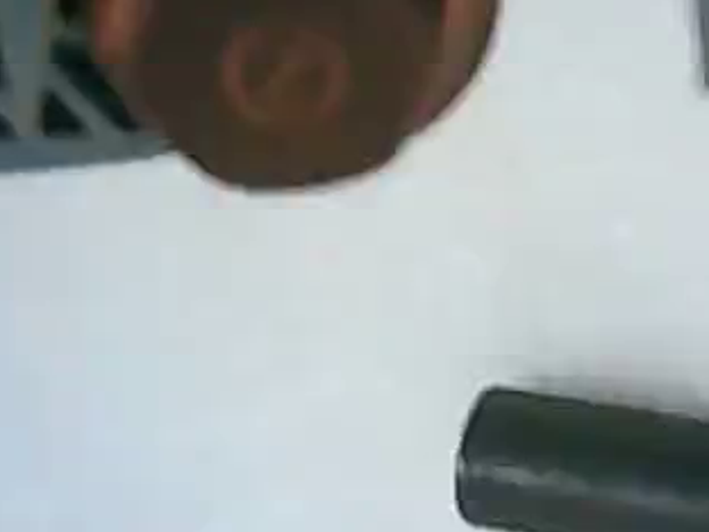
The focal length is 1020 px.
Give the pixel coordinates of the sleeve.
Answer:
(612, 474)

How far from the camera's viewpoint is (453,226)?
286 mm

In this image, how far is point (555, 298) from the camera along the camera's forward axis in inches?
11.42

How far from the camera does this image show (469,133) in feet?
0.930

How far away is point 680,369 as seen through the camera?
0.292 meters

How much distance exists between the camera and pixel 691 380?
292 mm

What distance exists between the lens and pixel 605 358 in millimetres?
290

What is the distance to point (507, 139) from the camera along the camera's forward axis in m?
0.283
